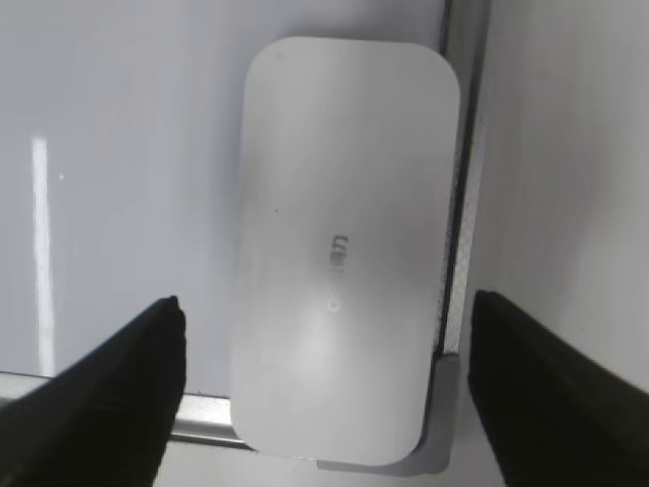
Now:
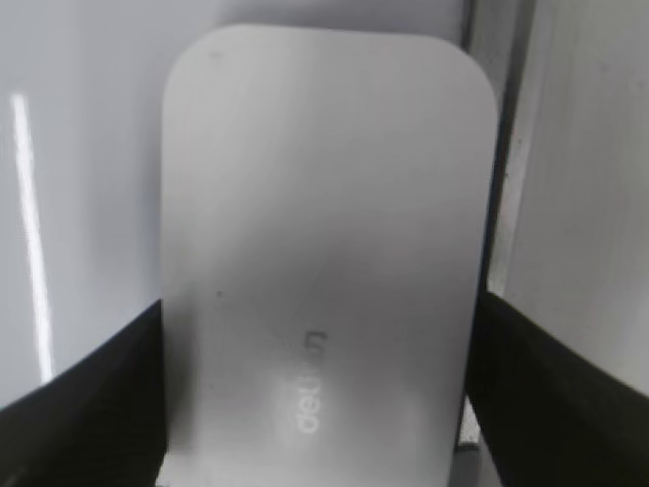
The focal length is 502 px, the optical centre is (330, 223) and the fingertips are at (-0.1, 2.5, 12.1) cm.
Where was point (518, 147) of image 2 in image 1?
[480, 122]
